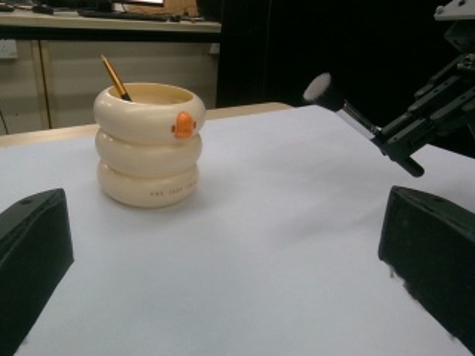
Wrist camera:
What's the grasp width for the cup in inches?
about 3.8 in
camera to the cup distance pls
Use inches.
about 10.5 in
